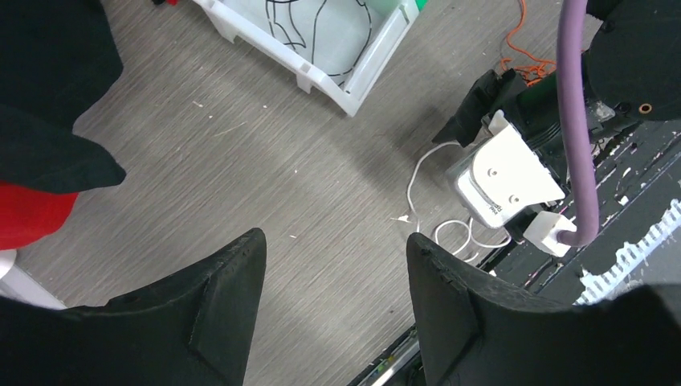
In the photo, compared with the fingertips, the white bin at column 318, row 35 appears higher.
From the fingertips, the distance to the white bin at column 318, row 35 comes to 27cm.
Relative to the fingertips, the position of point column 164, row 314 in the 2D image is lower.
